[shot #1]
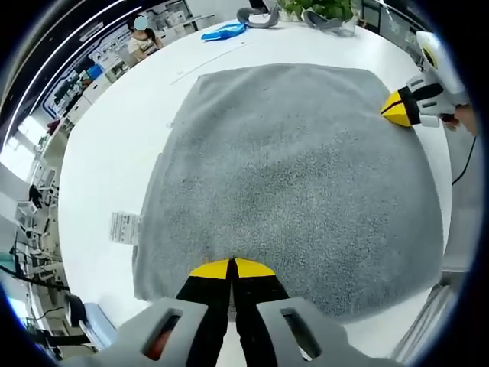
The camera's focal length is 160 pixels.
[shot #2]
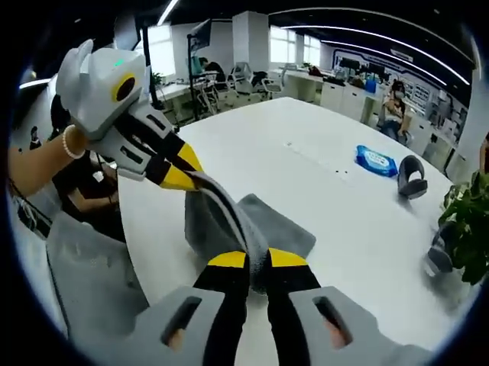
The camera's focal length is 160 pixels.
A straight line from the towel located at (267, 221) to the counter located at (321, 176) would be 22.8 cm long.
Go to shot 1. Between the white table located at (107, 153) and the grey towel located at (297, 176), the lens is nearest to the grey towel.
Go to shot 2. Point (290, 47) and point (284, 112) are 549.2 cm apart.
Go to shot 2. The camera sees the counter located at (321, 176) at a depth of 44.1 cm.
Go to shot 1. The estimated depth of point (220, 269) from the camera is 8.9 cm.
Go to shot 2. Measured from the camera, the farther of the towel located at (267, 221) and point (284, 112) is point (284, 112).
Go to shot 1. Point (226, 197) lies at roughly 13.9 cm from the camera.
